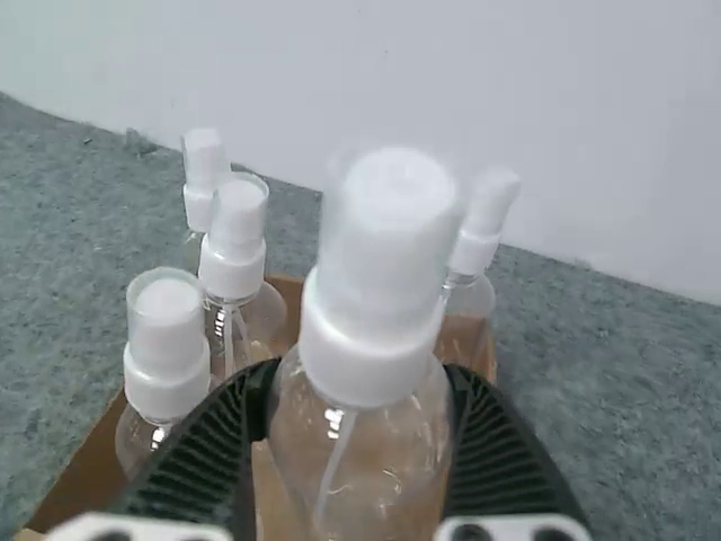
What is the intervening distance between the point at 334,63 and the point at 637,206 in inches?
11.18

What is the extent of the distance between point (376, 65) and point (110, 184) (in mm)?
278

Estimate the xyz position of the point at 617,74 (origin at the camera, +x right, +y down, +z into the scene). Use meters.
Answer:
(0.181, -0.144, 0.372)

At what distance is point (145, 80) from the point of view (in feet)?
1.710

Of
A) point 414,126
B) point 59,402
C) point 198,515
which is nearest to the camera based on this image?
point 198,515

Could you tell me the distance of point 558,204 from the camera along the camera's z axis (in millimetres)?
450

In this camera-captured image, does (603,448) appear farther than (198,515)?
Yes

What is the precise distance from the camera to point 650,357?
39.3 cm

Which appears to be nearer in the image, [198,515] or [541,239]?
[198,515]

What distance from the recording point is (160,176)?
1.656ft

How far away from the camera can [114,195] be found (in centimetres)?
48.1

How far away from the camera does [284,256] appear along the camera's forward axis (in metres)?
0.458

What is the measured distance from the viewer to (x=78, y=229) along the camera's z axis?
0.444m

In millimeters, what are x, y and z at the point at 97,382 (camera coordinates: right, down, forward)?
(-177, 72, 332)

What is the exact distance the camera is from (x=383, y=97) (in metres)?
0.446

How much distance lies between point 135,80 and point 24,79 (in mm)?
161

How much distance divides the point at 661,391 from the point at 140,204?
462mm

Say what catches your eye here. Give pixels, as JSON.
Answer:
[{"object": "bottle", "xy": [362, 463]}]
